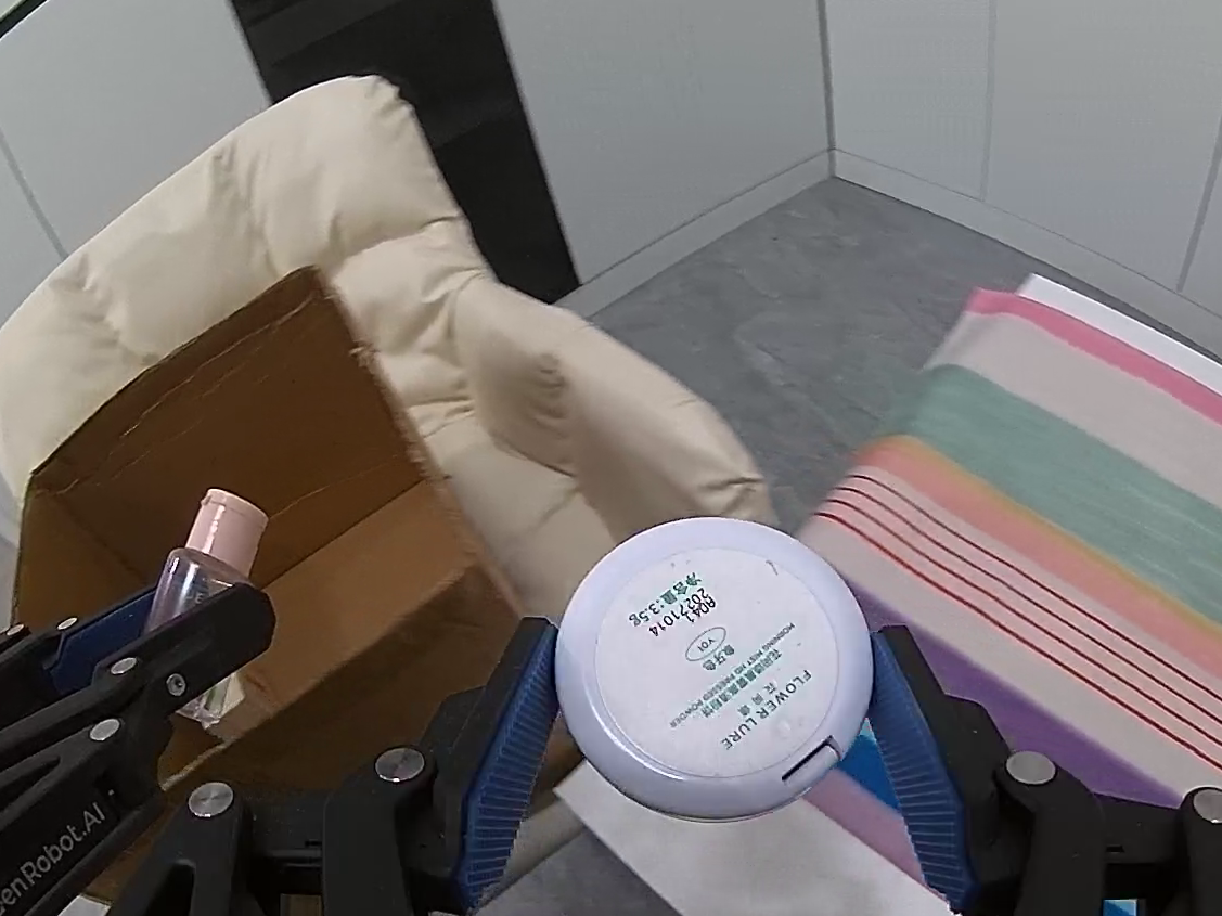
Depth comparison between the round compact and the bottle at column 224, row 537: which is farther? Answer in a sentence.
Between the round compact and the bottle at column 224, row 537, the greater distance from the camera belongs to the bottle.
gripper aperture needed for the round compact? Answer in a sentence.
To fit around the round compact, the fingers should spread 5.5 centimetres.
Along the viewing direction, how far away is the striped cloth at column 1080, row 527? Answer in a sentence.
The camera sees the striped cloth at column 1080, row 527 at a depth of 36.8 centimetres.
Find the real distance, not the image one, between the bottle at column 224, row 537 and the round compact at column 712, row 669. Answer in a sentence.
Going straight from the bottle at column 224, row 537 to the round compact at column 712, row 669 covers 13.3 centimetres.
